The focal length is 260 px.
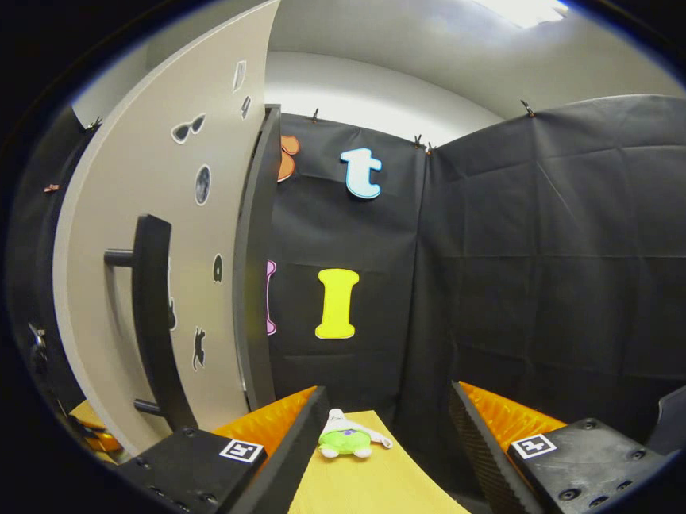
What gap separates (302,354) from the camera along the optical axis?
3.290 feet

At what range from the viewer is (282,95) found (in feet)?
3.179

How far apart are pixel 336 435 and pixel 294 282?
0.655 metres

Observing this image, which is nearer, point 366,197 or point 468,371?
point 468,371

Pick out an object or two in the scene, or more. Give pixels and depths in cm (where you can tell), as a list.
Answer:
- table (368, 496)
- door (193, 243): 22.9 cm

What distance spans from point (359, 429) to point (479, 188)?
1081 mm

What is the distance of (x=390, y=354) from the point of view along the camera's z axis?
119.3 centimetres

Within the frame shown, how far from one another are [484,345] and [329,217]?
857mm

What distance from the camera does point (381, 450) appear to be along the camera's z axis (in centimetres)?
55.3

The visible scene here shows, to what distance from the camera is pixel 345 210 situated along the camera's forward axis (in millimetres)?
1109

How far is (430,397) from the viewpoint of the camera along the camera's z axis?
101.7cm

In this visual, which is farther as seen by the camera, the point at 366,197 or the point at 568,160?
the point at 366,197

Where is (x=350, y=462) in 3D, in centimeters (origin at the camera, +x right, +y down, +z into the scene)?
(-1.4, 65.1, 49.8)

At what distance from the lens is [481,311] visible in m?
0.831

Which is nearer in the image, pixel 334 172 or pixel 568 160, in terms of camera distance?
pixel 568 160

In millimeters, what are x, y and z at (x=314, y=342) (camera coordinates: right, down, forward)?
(-133, 408, 1032)

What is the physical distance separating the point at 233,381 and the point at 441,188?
1199mm

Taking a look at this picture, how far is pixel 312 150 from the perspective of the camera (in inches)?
41.13
